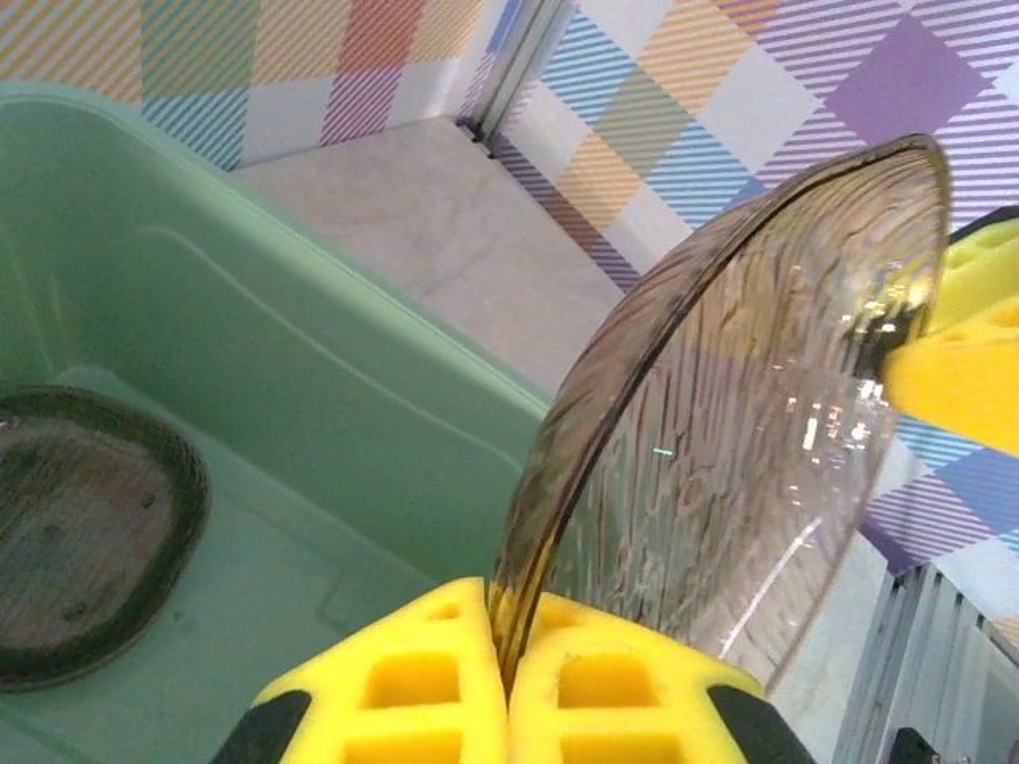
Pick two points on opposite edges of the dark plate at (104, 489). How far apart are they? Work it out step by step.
Physical span ≈ 14.2 cm
Opposite edges: (104, 397), (104, 662)
Apparent span = 662 - 397 = 265 px
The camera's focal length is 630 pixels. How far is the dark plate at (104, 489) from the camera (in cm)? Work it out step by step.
Depth = focal length · physical span / apparent span = 630 · 14.2 / 265 = 33.8 cm
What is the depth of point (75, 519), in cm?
33.2
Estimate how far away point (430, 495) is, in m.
0.37
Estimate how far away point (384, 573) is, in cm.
42.0
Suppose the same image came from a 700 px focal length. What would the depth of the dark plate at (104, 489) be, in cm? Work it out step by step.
Depth = focal length · physical span / apparent span = 700 · 14.2 / 265 = 37.5 cm
